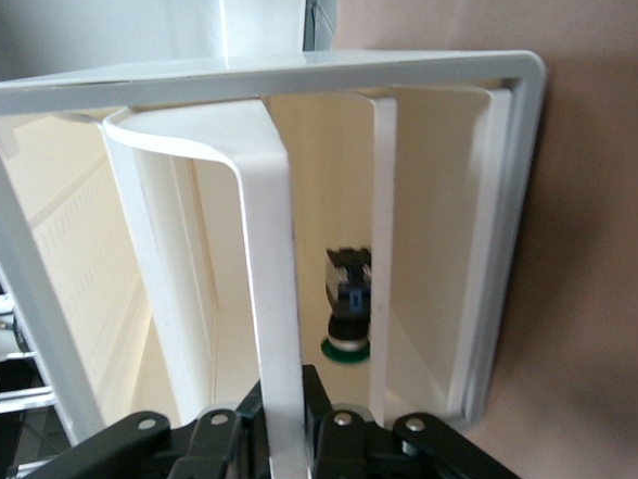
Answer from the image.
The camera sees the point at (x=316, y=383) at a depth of 145 millimeters.
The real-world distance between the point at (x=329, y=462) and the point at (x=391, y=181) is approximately 170 millimeters.
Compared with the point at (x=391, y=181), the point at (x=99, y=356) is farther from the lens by 46 millimeters.
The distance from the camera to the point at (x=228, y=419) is 118 millimeters.
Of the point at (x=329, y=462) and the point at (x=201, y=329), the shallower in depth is the point at (x=329, y=462).
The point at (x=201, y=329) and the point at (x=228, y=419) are 211 millimeters apart.
